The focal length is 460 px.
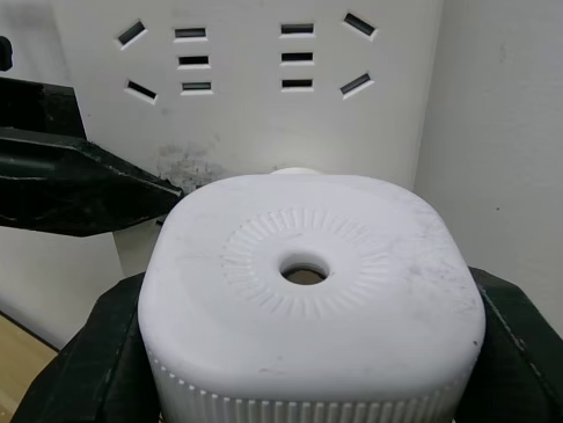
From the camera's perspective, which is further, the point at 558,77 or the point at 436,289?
the point at 558,77

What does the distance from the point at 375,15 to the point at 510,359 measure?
75 mm

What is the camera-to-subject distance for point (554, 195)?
15.8 cm

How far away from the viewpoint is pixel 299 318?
67 millimetres

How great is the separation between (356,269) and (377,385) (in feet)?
0.068

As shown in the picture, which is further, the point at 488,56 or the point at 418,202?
the point at 488,56

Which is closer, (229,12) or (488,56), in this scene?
(229,12)

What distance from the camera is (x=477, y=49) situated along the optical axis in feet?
0.469

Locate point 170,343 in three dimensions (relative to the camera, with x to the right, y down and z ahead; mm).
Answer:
(-16, 19, 63)

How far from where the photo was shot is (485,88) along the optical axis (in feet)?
0.488

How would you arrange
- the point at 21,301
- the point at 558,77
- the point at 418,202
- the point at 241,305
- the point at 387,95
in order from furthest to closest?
1. the point at 21,301
2. the point at 558,77
3. the point at 387,95
4. the point at 418,202
5. the point at 241,305

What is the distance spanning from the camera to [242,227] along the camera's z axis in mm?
83

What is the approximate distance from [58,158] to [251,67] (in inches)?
2.08

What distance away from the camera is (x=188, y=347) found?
0.062 metres

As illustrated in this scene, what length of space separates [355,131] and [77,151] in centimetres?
7.0

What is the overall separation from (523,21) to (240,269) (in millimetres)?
119

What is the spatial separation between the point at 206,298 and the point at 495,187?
0.431 ft

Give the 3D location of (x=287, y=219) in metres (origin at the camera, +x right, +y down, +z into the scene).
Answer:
(0.001, 0.002, 0.086)

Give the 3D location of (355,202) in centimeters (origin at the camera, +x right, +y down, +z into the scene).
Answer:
(1.4, -0.2, 9.0)

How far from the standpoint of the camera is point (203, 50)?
105 mm

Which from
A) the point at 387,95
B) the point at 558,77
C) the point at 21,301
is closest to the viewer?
the point at 387,95

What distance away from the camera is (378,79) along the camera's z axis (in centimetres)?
11.1

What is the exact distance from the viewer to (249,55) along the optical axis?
106 mm
